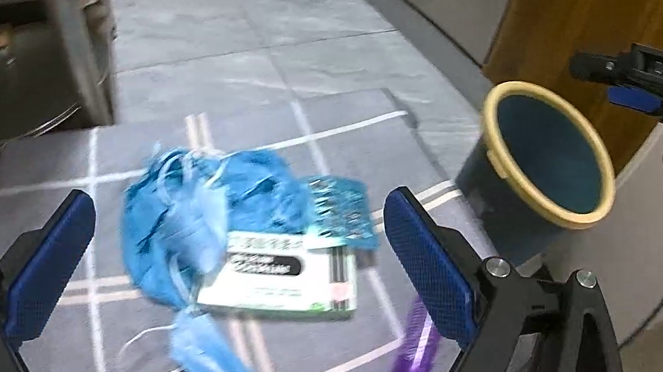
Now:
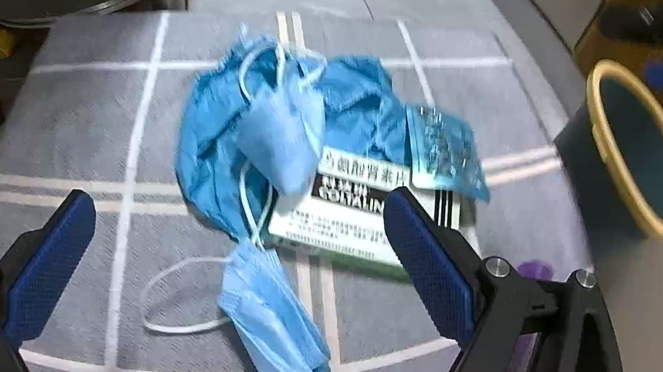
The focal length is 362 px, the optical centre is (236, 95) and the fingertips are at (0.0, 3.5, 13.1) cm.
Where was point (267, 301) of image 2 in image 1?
[205, 350]
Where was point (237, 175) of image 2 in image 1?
[169, 262]
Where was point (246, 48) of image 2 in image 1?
[161, 161]
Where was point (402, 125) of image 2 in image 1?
[298, 198]
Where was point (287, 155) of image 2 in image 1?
[199, 247]
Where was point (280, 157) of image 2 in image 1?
[194, 250]
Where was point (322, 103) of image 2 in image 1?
[225, 197]
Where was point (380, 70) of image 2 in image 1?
[273, 156]
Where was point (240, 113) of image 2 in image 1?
[163, 215]
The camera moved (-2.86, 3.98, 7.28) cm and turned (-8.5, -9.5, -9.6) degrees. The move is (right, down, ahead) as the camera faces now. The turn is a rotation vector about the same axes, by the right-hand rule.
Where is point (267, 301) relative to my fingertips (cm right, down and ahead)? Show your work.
Match in image 1: (205, 350)
Lens distortion: too large to triangulate
Estimated depth ~ 15.7 cm
Right of the camera ~ 1.5 cm
Down from the camera ~ 10.2 cm
Offset = (right, down, depth) - fingertips = (1.5, 10.2, 15.7) - (0.0, 3.5, 13.1) = (1.5, 6.7, 2.6) cm
Between the fingers? no
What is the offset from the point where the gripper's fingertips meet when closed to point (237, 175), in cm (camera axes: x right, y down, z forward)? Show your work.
Match in image 1: (169, 262)
Lens distortion: too large to triangulate
Estimated depth ~ 23.3 cm
Right of the camera ~ 0.0 cm
Down from the camera ~ 5.3 cm
Offset = (right, down, depth) - fingertips = (0.0, 5.3, 23.3) - (0.0, 3.5, 13.1) = (0.0, 1.8, 10.2) cm
Between the fingers? no
